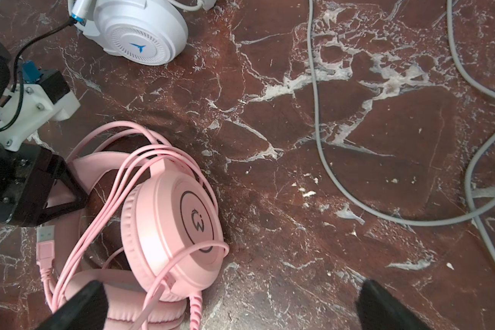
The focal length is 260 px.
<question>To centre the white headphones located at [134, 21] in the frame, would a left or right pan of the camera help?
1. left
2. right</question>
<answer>1</answer>
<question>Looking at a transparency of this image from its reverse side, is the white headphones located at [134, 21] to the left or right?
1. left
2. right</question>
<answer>2</answer>
